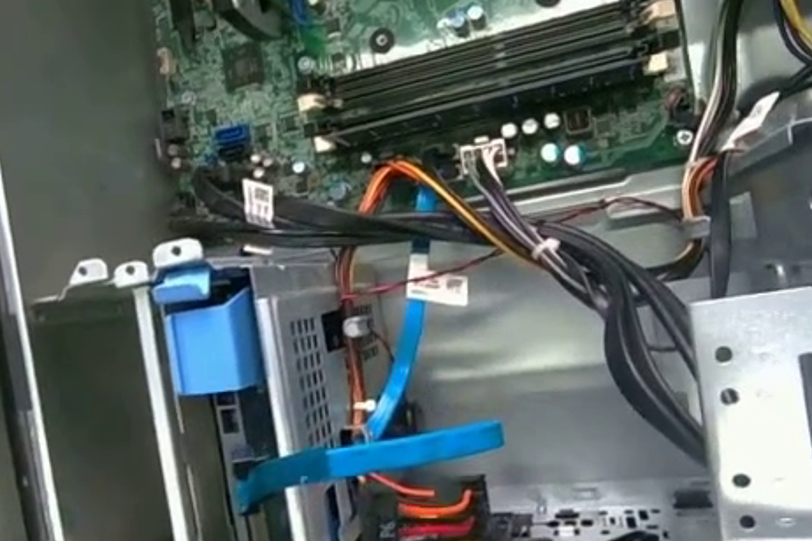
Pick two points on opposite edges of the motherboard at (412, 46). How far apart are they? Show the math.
Actual size ≈ 24.6 cm
Endpoints: (159, 46), (679, 46)
Size in pixels = 679 - 159 = 520 px
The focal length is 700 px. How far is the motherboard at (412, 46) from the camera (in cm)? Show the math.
Distance from the camera = focal length × actual size / size in pixels = 700 × 24.6 / 520 = 33.1 cm
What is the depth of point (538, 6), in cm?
30.0
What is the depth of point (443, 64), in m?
0.311
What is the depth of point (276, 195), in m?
0.277
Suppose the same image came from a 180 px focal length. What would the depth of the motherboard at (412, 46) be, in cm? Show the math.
Distance from the camera = focal length × actual size / size in pixels = 180 × 24.6 / 520 = 8.5 cm
